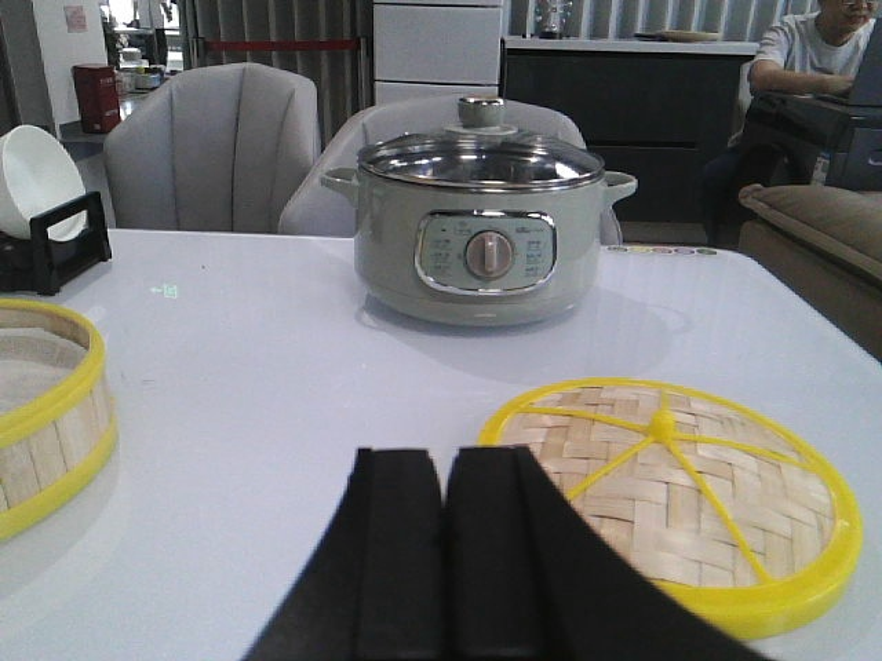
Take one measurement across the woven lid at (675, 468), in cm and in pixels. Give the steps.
Real size ≈ 21.6 cm
Edges: (564, 381), (838, 597)
Apparent size = √((838 − 564)² + (597 − 381)²) = 349 px
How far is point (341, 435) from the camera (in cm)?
47.0
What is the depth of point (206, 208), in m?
1.533
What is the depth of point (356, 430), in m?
0.476
